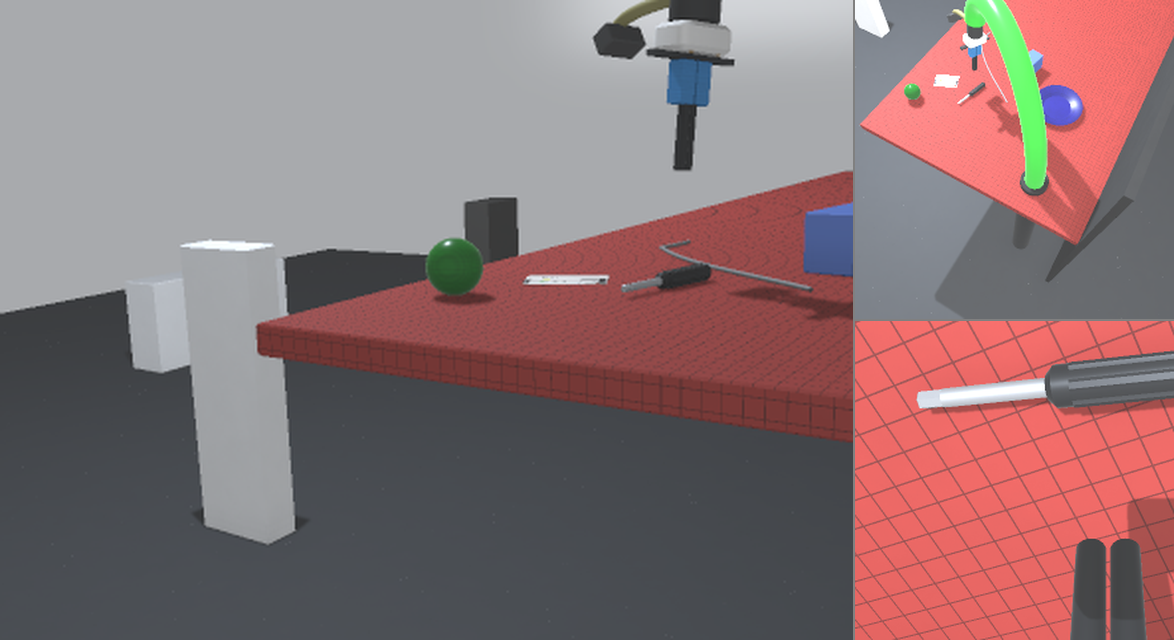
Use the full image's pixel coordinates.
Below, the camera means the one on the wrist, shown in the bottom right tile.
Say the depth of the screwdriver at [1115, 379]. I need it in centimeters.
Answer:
Depth: 22.9 centimeters.
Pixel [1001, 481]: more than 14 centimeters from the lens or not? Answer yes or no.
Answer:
Yes.
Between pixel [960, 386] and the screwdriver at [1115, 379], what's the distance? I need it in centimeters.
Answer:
~6.8 centimeters
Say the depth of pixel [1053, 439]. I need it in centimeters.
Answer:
I'd estimate 26.9 centimeters.
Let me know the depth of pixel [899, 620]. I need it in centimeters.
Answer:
That's 35.3 centimeters.
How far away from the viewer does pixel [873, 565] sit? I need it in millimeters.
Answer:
Looks like 334 millimeters.
